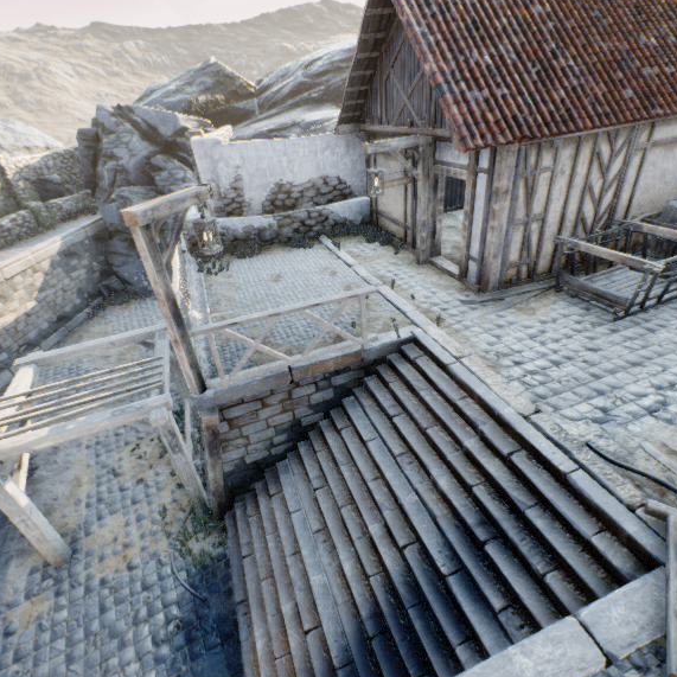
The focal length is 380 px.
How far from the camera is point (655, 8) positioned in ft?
26.5

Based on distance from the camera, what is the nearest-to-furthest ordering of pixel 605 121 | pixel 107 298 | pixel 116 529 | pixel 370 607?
pixel 370 607, pixel 605 121, pixel 116 529, pixel 107 298

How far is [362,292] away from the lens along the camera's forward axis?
6224 millimetres

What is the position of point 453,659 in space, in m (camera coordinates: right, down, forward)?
(1.25, 3.52, 4.34)

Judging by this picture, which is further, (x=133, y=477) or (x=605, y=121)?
(x=133, y=477)

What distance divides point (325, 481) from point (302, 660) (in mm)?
2389

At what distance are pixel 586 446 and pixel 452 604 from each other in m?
2.47

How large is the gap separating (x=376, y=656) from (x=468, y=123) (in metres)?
7.70

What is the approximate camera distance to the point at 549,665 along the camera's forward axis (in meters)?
3.12

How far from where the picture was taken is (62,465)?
940cm

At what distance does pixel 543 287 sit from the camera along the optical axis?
26.3ft

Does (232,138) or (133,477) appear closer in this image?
(133,477)

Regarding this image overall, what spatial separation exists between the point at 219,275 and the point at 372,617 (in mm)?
8418

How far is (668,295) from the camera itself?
23.9 feet

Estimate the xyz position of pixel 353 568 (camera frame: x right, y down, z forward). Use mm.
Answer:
(207, 3275, 5537)

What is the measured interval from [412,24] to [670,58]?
541 cm

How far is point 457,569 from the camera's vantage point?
4738 millimetres

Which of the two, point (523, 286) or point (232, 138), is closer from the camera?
point (523, 286)

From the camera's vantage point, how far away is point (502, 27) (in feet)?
23.1

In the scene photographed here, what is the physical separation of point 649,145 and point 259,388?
8862mm

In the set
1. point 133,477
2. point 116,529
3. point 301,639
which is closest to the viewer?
point 301,639

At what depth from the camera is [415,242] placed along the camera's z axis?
33.3ft

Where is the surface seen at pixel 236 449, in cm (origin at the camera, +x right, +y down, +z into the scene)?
(-191, 207, 706)
